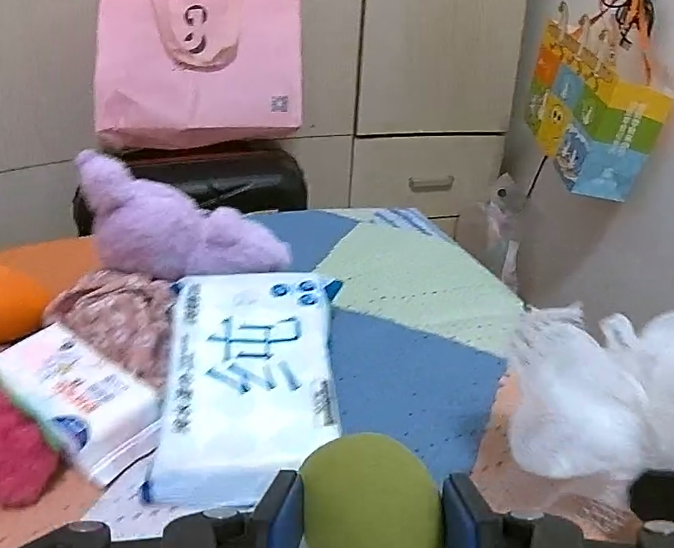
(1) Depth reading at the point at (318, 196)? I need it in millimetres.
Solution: 1181 millimeters
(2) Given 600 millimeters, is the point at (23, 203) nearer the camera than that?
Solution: Nope
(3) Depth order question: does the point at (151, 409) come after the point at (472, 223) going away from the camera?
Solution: Nope
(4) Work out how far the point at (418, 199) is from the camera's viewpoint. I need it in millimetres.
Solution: 1260 millimeters
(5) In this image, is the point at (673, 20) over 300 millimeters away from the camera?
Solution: Yep
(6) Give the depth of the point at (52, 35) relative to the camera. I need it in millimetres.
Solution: 876 millimeters
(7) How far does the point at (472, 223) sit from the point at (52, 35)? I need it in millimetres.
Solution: 877 millimeters
